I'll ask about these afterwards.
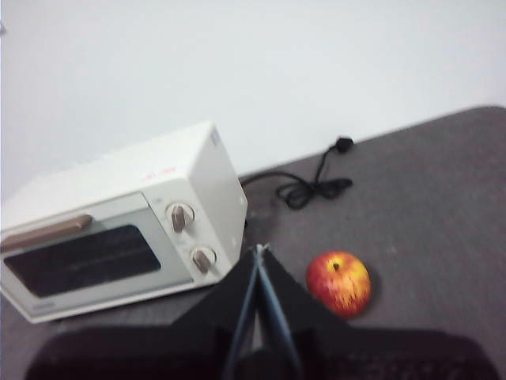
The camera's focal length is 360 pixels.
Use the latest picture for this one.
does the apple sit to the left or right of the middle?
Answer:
right
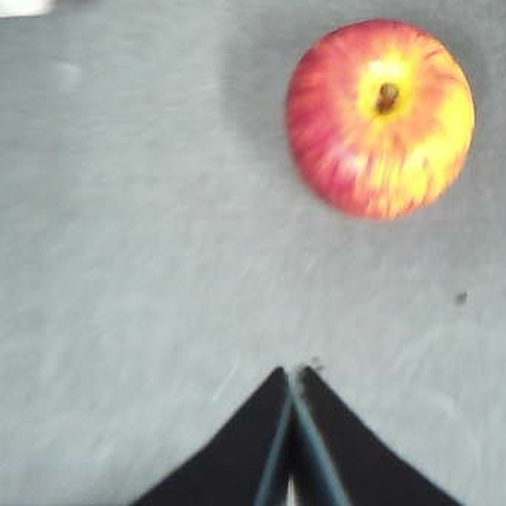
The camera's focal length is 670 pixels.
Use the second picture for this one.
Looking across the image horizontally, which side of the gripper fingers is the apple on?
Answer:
right
